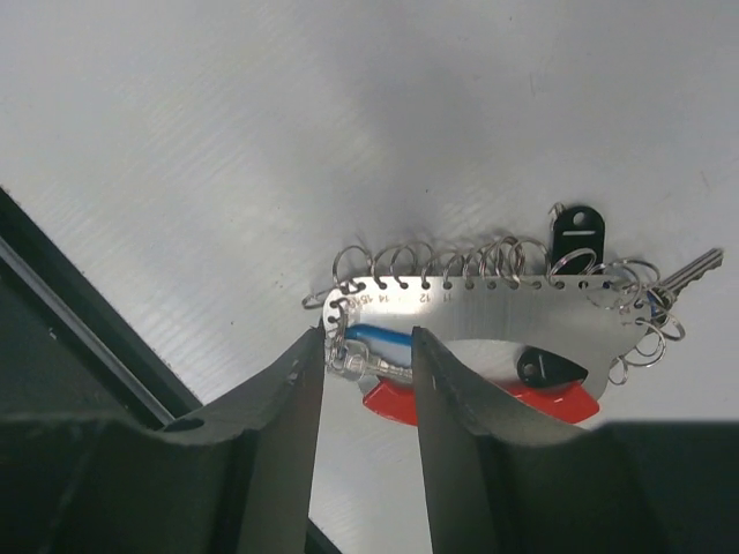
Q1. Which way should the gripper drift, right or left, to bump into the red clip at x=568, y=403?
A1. Right

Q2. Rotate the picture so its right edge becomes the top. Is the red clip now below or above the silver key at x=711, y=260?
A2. Below

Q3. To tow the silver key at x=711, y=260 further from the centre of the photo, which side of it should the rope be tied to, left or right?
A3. Right

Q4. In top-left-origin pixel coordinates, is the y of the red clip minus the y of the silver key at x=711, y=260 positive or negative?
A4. Positive

